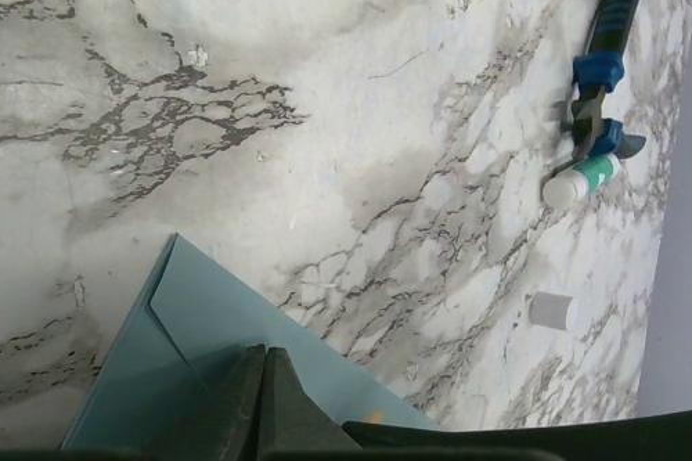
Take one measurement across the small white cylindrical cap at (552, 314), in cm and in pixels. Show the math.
Actual span: about 1.9 cm
Opposite edges: (551, 326), (556, 294)
Apparent span = sqrt((556 - 551)^2 + (326 - 294)^2) = 32 px
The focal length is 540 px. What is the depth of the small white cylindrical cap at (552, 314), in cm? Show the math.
Depth = focal length * actual span / apparent span = 540 * 1.9 / 32 = 32.1 cm
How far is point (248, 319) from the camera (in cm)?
14.9
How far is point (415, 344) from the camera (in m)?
0.221
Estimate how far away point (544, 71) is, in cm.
27.2
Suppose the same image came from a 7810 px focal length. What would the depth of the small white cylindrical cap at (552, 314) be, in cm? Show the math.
Depth = focal length * actual span / apparent span = 7810 * 1.9 / 32 = 463.7 cm
